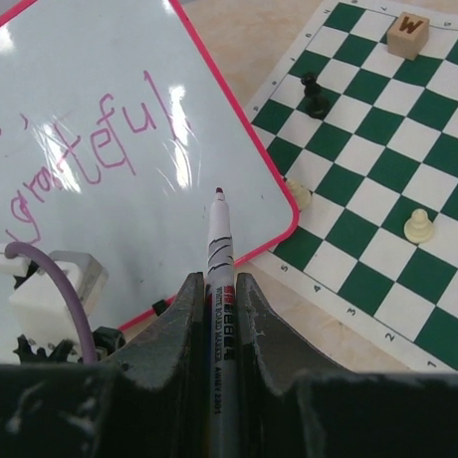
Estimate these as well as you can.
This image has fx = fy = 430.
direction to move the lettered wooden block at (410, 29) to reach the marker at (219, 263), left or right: left
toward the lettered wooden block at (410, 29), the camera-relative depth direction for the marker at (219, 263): farther
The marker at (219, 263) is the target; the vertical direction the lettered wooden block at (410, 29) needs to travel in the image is down.
